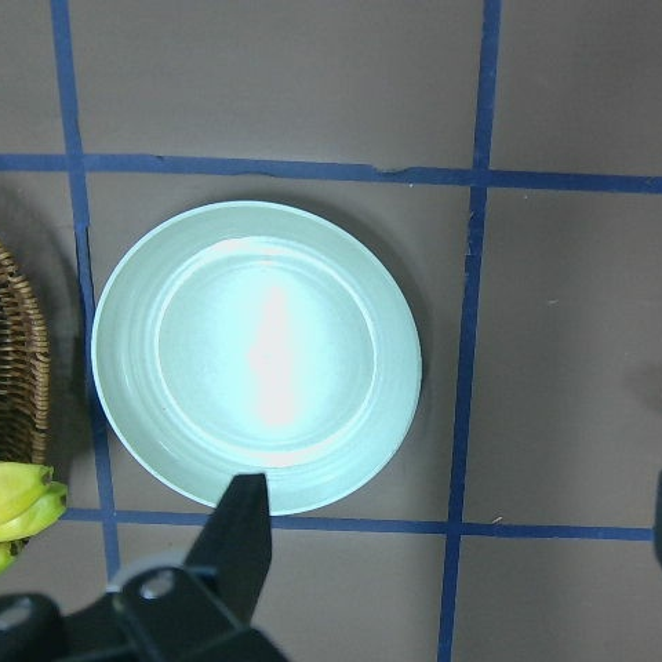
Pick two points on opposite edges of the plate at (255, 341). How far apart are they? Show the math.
Real span ≈ 19.6 cm
Opposite edges: (93, 335), (420, 377)
Span in pixels = √((420 - 93)² + (377 - 335)²) = 330 px
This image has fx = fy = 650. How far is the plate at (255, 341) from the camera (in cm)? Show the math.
Distance from the camera = focal length · real span / span in pixels = 650 · 19.6 / 330 = 38.6 cm
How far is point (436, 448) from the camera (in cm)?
42.9
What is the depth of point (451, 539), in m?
0.45
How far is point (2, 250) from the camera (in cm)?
35.4
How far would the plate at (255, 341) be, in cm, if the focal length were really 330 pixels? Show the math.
Distance from the camera = focal length · real span / span in pixels = 330 · 19.6 / 330 = 19.6 cm
